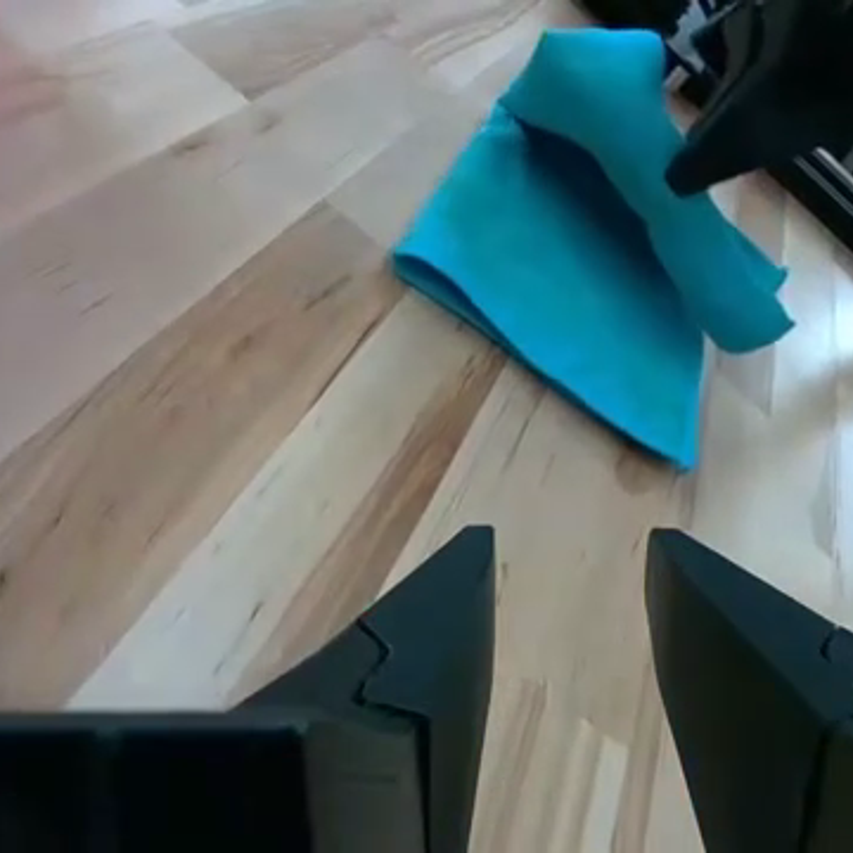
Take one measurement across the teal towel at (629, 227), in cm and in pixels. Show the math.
True size ≈ 17.3 cm
Edge pixels: (484, 125), (782, 336)
Apparent size = √((782 - 484)² + (336 - 125)²) = 365 px
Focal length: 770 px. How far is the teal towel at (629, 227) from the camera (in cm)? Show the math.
Distance from the camera = focal length × true size / apparent size = 770 × 17.3 / 365 = 36.5 cm
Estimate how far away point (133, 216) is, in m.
0.224
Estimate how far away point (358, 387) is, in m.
0.240
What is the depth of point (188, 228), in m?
0.234
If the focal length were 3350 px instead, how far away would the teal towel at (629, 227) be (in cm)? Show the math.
Distance from the camera = focal length × true size / apparent size = 3350 × 17.3 / 365 = 158.8 cm
